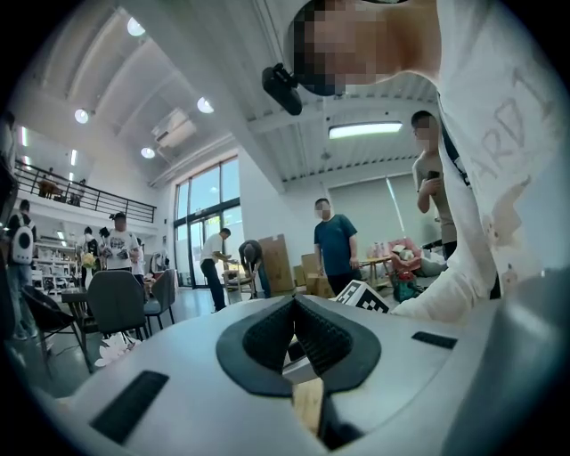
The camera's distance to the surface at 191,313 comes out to 2.0m.
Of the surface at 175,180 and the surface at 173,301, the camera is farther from the surface at 175,180.
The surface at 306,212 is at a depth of 3.4m.
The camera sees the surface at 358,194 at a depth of 3.3m.
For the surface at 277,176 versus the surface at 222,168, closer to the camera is the surface at 277,176.
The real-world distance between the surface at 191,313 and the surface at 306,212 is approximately 3.4m.
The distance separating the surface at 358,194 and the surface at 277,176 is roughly 2.2m.
